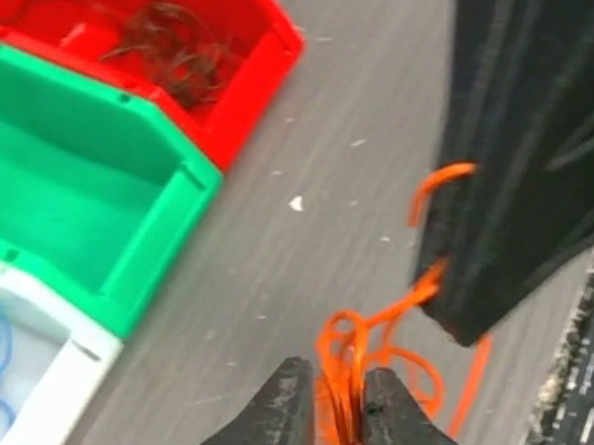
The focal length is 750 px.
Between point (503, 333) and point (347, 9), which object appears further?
point (347, 9)

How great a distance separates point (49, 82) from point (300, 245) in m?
0.18

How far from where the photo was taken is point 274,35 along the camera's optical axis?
51.0 centimetres

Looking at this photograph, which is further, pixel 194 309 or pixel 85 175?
pixel 85 175

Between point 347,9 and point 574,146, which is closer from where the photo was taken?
point 574,146

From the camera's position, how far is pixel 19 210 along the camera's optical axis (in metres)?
0.50

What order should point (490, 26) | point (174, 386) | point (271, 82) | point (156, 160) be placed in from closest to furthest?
1. point (490, 26)
2. point (174, 386)
3. point (156, 160)
4. point (271, 82)

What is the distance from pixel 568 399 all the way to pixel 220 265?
229 mm

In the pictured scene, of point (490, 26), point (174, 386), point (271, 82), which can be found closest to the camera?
point (490, 26)

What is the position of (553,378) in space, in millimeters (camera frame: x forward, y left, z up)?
(439, -156, -94)

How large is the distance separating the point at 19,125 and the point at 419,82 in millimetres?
278

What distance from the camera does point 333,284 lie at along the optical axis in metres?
0.47

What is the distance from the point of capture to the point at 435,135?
526mm

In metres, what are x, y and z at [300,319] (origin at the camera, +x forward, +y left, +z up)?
(0.459, -0.003, -0.060)

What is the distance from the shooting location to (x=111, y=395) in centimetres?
43.6

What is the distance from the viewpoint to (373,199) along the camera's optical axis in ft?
1.64

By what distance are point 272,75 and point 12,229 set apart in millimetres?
195

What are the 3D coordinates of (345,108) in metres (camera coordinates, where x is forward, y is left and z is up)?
(0.538, -0.035, 0.080)

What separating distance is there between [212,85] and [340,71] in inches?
3.67

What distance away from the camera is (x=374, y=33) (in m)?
0.57

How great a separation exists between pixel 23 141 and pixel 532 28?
45.4cm

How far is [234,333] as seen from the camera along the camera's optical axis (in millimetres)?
455

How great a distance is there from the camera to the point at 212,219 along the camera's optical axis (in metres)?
0.49
